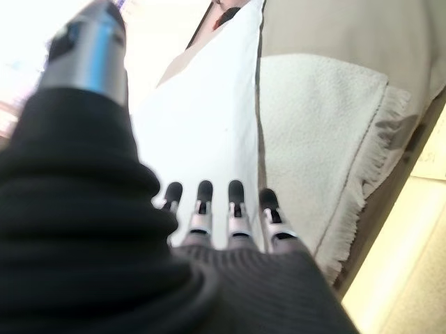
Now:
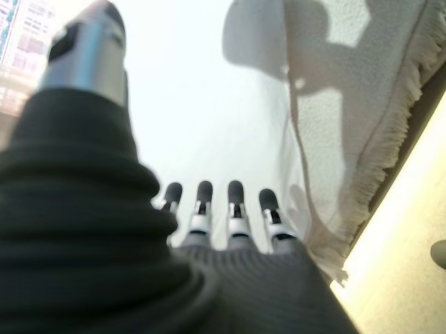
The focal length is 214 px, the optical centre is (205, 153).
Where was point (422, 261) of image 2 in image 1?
out of view
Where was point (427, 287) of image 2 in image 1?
out of view
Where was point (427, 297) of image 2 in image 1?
out of view
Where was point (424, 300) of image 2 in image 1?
out of view
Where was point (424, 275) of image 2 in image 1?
out of view
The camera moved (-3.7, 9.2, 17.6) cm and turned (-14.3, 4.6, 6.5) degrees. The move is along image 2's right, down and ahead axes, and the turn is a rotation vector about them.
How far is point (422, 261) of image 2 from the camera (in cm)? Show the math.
Same point in image 1: out of view, so can't triangulate
Estimated depth ≈ 44.6 cm
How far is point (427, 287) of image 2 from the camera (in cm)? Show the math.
Same point in image 1: out of view, so can't triangulate
Estimated depth ≈ 43.0 cm
